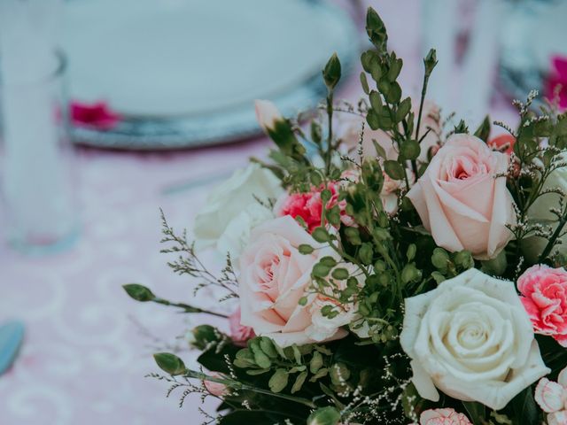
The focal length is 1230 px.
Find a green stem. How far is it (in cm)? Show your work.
Location: (246, 387)
Opposite edges: (186, 373), (315, 405)
Apparent size = sqrt((315 - 186)^2 + (405 - 373)^2) = 133 px
Physical size: about 6.7 cm
Depth = focal length * physical size / apparent size = 1230 * 6.7 / 133 = 62.0 cm
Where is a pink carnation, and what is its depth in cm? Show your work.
Location: (310, 205)
Opposite edges: (275, 209), (345, 203)
Apparent size = sqrt((345 - 275)^2 + (209 - 203)^2) = 70 px
Physical size: about 3.8 cm
Depth = focal length * physical size / apparent size = 1230 * 3.8 / 70 = 66.8 cm
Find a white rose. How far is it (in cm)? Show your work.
Location: (470, 342)
Opposite edges: (407, 303), (536, 379)
Apparent size = sqrt((536 - 407)^2 + (379 - 303)^2) = 150 px
Physical size: about 7.0 cm
Depth = focal length * physical size / apparent size = 1230 * 7.0 / 150 = 57.4 cm
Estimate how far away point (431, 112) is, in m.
0.718
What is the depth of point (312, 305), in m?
0.623
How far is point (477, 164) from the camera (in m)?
0.616
